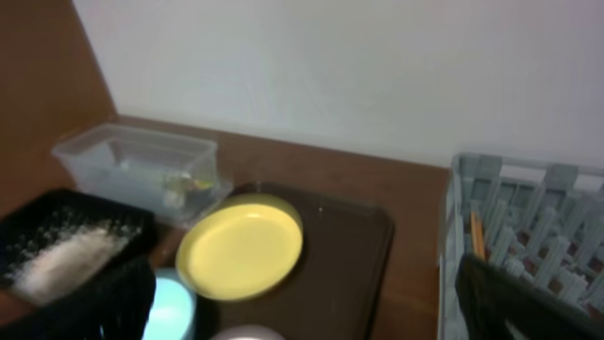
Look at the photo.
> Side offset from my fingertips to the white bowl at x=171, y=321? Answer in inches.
Left by 6 in.
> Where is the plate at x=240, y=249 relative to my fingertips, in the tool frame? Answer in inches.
Left by 4 in, then down by 9 in, then forward by 12 in.
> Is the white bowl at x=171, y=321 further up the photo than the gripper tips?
No.
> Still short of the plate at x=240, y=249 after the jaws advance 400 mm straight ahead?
No.
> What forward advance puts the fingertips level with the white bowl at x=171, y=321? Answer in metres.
Roughly 0.19 m.
